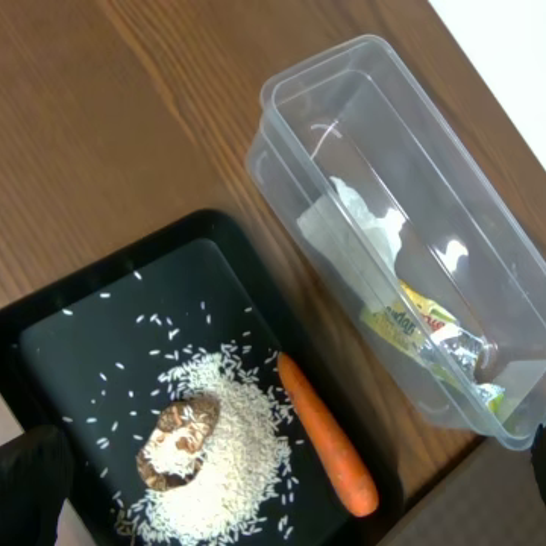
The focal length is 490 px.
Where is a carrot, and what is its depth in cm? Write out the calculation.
Position in the image: (349, 475)
Endpoints: (289, 356), (368, 514)
Span in the image = √((368 − 289)² + (514 − 356)²) = 177 px
Real span ≈ 13.1 cm
Depth = focal length × real span / span in the image = 490 × 13.1 / 177 = 36.3 cm
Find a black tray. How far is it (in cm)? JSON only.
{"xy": [46, 348], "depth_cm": 33.9}
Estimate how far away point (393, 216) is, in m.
0.47
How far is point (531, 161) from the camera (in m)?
0.58
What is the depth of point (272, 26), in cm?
48.4
